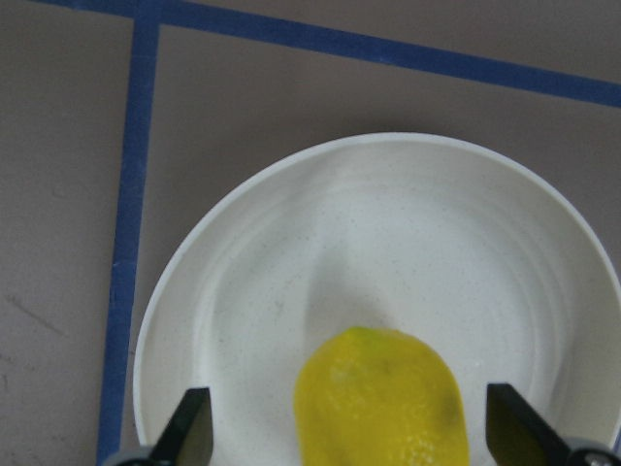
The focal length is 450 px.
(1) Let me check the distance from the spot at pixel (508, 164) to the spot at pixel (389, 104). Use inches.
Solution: ~2.1 in
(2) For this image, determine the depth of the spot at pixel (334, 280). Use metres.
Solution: ~0.190 m
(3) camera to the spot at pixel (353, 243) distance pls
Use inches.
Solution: ~7.4 in
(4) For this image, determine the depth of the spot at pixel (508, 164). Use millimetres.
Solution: ~167 mm
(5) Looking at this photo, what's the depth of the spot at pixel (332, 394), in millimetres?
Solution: ~145 mm
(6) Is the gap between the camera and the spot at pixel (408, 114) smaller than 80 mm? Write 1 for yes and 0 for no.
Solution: 0
